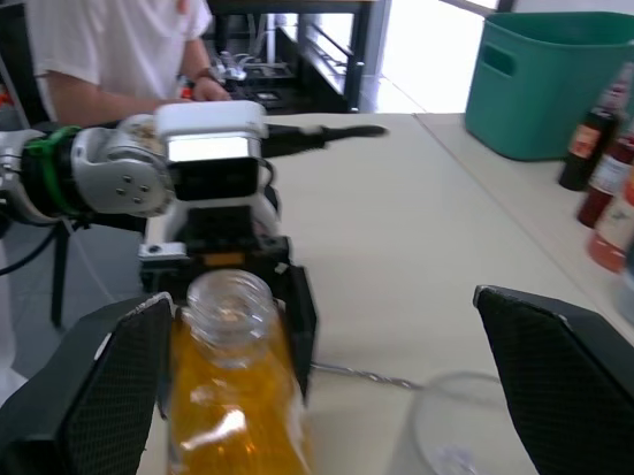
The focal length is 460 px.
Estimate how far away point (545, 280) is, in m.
0.413
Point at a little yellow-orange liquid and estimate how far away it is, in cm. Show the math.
Position in the image: (239, 445)
Opposite edges: (170, 437), (307, 437)
Size in pixels = 307 − 170 = 137 px
Actual size ≈ 4.7 cm
Distance from the camera = focal length × actual size / size in pixels = 460 × 4.7 / 137 = 15.8 cm
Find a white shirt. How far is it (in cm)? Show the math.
Position in the image: (122, 46)
Opposite edges: (33, 59), (181, 59)
Size in pixels = 181 − 33 = 148 px
Actual size ≈ 27.8 cm
Distance from the camera = focal length × actual size / size in pixels = 460 × 27.8 / 148 = 86.4 cm
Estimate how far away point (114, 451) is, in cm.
7.0
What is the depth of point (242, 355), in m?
0.152
